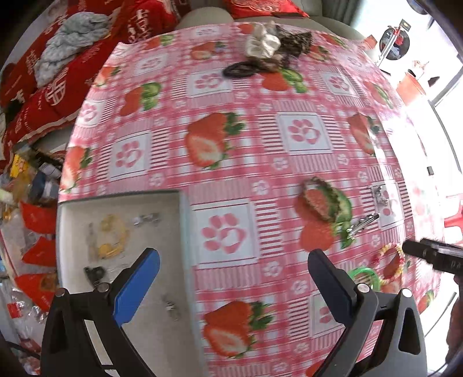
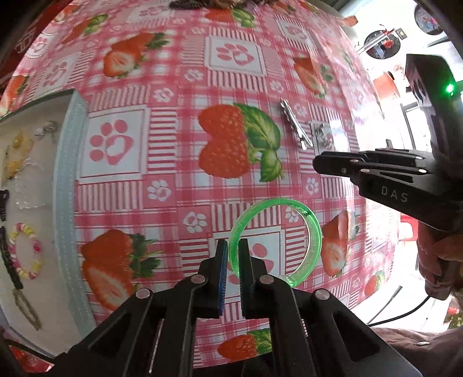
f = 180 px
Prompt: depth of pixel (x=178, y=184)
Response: 15.5 cm

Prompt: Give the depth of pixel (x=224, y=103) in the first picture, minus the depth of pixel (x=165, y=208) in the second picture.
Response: 8.5 cm

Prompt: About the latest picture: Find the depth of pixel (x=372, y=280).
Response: 23.5 cm

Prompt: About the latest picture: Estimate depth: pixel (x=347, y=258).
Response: 20.9 cm

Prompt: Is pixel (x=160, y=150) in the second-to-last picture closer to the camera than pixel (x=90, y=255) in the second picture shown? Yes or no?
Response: no

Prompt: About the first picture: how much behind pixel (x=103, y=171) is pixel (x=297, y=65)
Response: 4.6 cm

